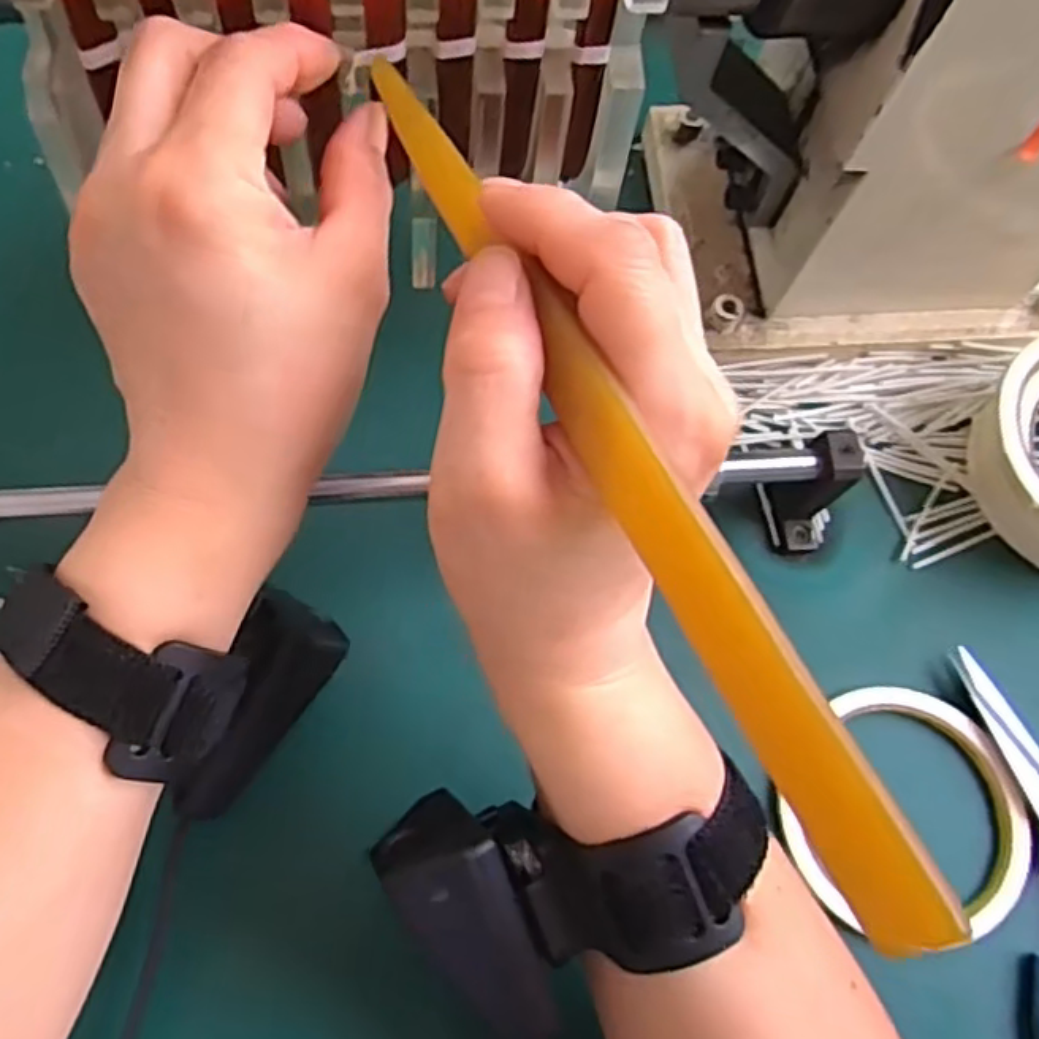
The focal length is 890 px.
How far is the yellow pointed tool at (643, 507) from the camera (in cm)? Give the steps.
Edges: (389, 62), (936, 952)
Physical size across the line of sight ≈ 20.9 cm
Size in the image = √((936 - 389)² + (952 - 62)²) = 1045 px
Distance = focal length · physical size / size in the image = 890 · 20.9 / 1045 = 17.8 cm
